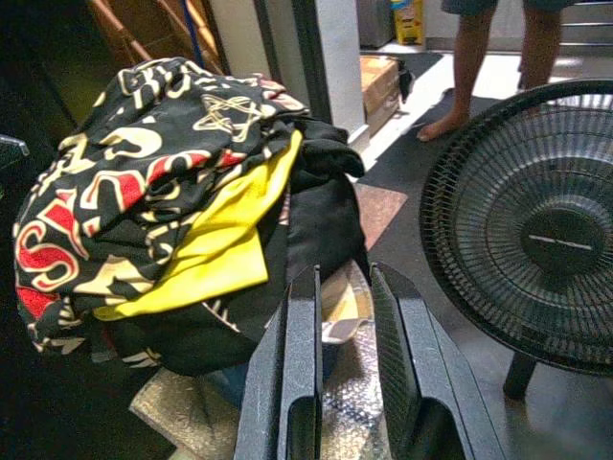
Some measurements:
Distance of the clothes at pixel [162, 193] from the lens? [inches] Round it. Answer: Estimated at 12 inches.
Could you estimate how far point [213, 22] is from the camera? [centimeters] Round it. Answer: 115 centimeters.
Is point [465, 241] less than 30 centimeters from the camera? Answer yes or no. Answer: No
